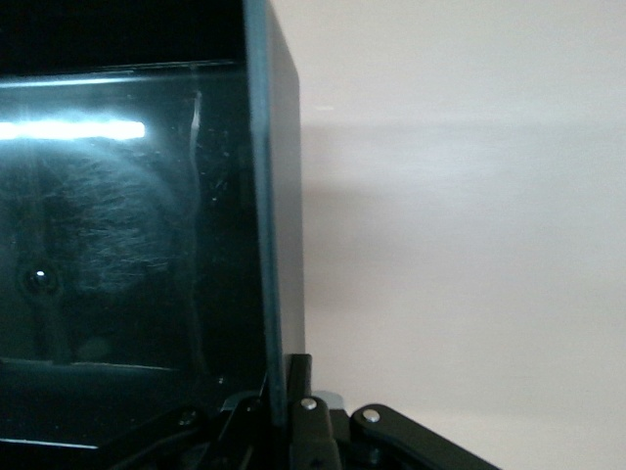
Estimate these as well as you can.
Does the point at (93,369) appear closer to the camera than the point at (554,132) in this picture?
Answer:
yes
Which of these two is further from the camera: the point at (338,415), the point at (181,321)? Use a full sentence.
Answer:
As for the point at (338,415) and the point at (181,321), the farther away is the point at (181,321).
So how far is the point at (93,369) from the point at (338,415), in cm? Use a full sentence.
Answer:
The estimated distance from the point at (338,415) to the point at (93,369) is 18.6 centimeters.
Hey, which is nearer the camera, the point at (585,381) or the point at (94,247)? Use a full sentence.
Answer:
The point at (585,381) and the point at (94,247) differ in depth, and the closer of them is the point at (94,247).
